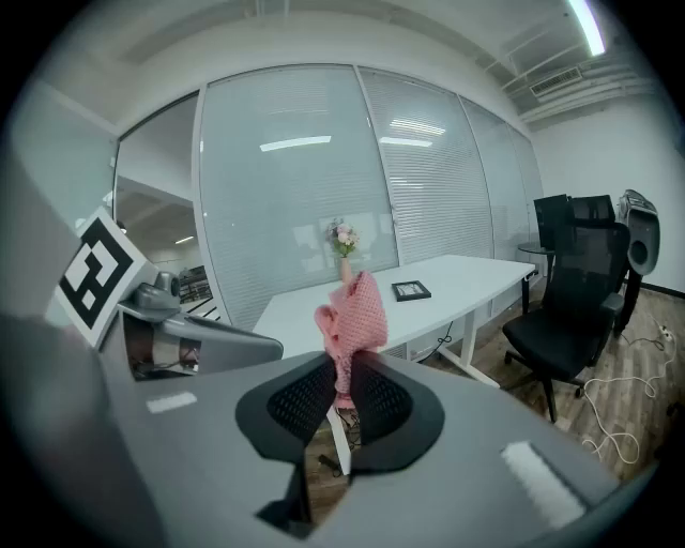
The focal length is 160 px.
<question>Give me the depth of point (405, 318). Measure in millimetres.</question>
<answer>About 390 mm</answer>
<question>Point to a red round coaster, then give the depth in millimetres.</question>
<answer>No red round coaster in this image</answer>
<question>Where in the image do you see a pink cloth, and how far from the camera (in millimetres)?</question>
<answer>(352, 317), 103 mm</answer>
